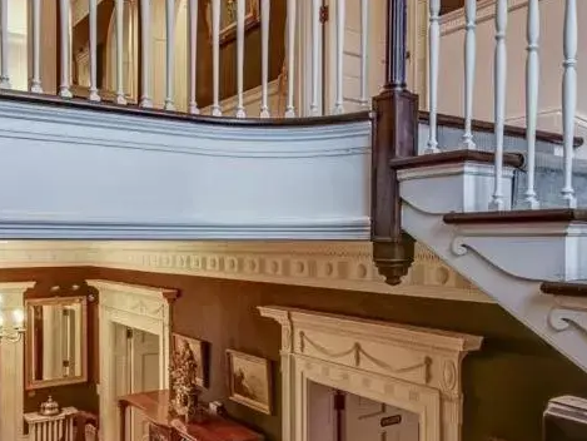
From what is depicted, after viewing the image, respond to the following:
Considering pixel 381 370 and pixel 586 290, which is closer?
pixel 586 290

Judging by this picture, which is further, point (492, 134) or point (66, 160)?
point (492, 134)

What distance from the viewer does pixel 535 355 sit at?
244cm

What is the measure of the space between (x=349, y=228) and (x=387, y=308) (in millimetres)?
1246

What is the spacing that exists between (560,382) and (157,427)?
274 centimetres

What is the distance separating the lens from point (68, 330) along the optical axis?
6186 millimetres

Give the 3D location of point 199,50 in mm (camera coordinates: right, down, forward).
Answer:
(-721, -1261, 4564)

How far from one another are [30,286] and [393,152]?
5.05 meters

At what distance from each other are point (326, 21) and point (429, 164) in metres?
2.12

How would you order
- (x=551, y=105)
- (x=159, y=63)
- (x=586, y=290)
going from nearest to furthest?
(x=586, y=290) < (x=551, y=105) < (x=159, y=63)

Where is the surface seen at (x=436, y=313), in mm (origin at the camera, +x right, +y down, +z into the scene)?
(646, 435, 2796)

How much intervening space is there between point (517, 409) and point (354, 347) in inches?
34.1

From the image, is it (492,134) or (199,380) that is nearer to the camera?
(492,134)

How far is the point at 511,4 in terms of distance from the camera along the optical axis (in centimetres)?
312

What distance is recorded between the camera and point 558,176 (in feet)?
6.23

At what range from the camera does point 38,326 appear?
5906mm

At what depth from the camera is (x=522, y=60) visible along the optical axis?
3.02 metres

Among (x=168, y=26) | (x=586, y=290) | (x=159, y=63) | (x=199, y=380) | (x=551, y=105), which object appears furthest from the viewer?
(x=159, y=63)

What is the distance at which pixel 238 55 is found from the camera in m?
1.94

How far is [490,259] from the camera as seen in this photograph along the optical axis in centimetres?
156

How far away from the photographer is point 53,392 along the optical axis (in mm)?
5997

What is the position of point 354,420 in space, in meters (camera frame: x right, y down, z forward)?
(0.37, 1.22, 3.59)

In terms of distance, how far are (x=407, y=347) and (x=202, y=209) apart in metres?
1.50
